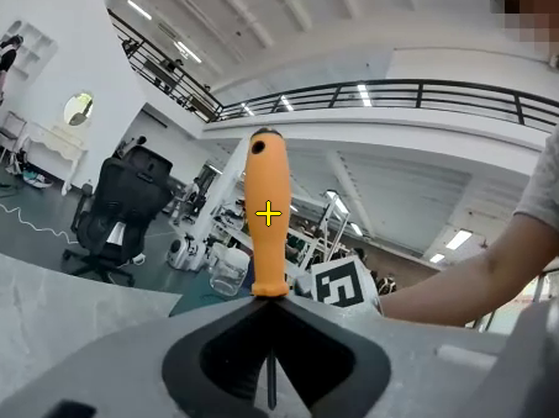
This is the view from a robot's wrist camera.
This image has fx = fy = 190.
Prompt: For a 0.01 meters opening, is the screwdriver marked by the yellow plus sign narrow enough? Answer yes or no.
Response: No

